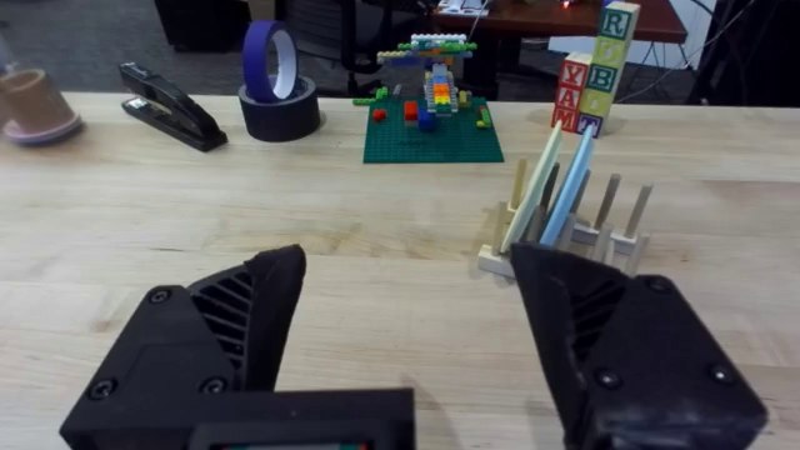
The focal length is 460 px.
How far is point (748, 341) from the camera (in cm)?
33.5
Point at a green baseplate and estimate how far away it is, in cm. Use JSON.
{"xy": [456, 143], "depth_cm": 54.8}
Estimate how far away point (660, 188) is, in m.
0.481
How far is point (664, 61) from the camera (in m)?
2.698
